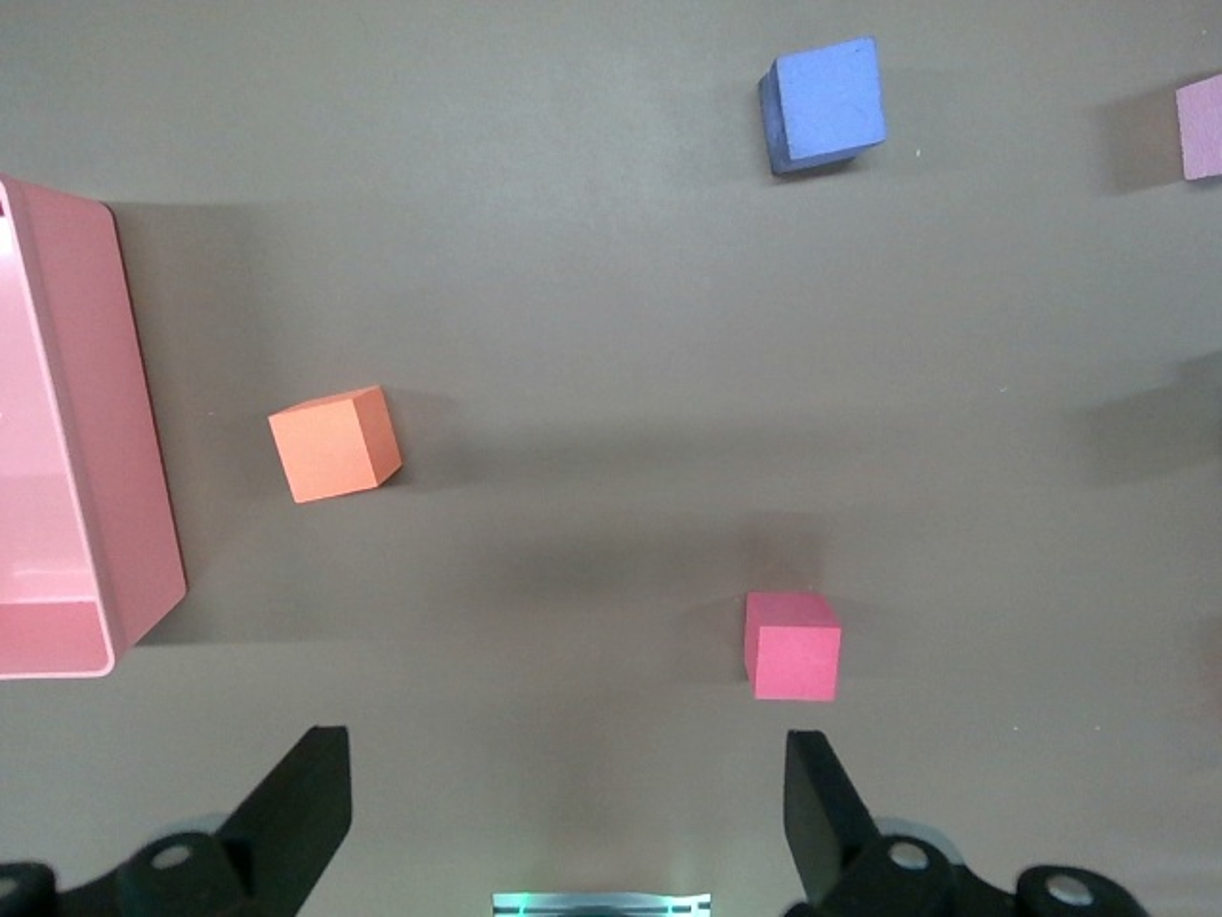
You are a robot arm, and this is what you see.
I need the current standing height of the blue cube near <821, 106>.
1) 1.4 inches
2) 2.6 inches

2) 2.6 inches

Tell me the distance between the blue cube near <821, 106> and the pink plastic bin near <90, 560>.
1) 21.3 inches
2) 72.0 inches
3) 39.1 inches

1) 21.3 inches

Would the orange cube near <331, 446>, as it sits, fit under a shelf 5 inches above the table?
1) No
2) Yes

2) Yes

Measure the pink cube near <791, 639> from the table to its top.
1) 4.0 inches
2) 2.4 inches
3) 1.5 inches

2) 2.4 inches

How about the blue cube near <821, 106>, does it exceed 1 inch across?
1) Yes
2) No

1) Yes

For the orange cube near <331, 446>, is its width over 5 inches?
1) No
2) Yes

1) No

